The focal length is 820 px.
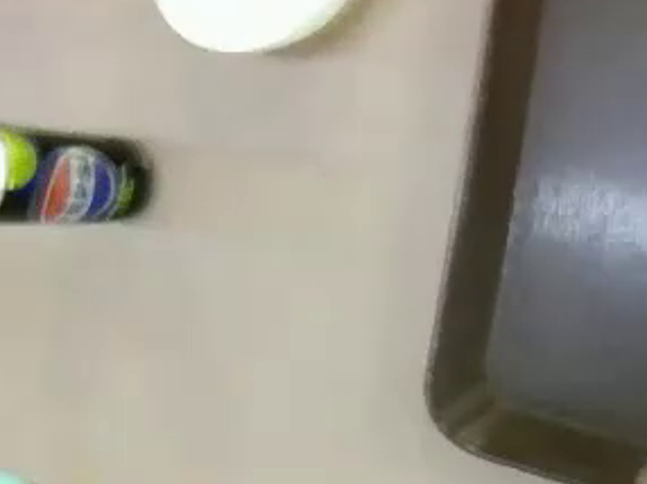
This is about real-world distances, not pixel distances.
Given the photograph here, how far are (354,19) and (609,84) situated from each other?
0.134m

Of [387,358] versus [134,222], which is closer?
[387,358]

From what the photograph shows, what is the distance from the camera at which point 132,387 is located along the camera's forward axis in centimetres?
47.9

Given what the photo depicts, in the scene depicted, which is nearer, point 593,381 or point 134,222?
point 593,381

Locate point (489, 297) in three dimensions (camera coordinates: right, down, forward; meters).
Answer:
(0.075, 0.024, 0.366)

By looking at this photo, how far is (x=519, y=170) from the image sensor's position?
1.187 ft

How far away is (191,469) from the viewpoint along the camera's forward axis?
0.457 m

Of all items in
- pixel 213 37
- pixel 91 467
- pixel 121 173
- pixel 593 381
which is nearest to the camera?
pixel 593 381

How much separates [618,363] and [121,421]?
0.297 m

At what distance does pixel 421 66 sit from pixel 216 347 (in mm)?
187

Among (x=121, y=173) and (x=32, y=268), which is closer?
(x=121, y=173)

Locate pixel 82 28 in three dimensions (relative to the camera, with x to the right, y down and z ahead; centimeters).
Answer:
(-15.1, -13.9, 49.8)

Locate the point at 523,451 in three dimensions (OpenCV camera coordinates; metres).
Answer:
(0.089, 0.091, 0.346)

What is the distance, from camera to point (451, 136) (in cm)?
38.2

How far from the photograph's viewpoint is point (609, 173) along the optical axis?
0.342 meters

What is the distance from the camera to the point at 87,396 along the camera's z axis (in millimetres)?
497

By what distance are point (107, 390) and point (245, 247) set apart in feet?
0.446

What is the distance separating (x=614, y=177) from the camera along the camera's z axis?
34.1cm

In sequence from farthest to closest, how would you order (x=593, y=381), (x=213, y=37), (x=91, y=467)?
1. (x=91, y=467)
2. (x=213, y=37)
3. (x=593, y=381)

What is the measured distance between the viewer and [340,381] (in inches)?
16.19

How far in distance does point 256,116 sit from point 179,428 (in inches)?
7.19

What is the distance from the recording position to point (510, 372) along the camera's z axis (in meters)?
0.365

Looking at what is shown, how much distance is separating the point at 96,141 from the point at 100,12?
0.105 m
